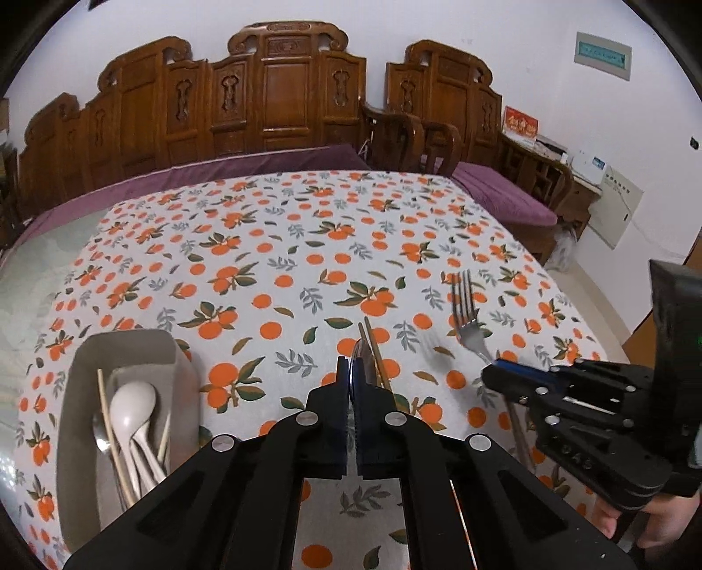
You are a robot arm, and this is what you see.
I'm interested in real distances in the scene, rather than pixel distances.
line length the spot at column 412, row 494 to the spot at column 463, row 171:
1245 mm.
true distance the spot at column 313, row 152 to the spot at column 482, row 118:
954 mm.
camera-nearest of the spot at column 412, row 494 and the spot at column 482, row 118:
The spot at column 412, row 494.
the spot at column 133, row 345 z distance from camera:
180 mm.
depth to the spot at column 370, row 275:
326 mm.
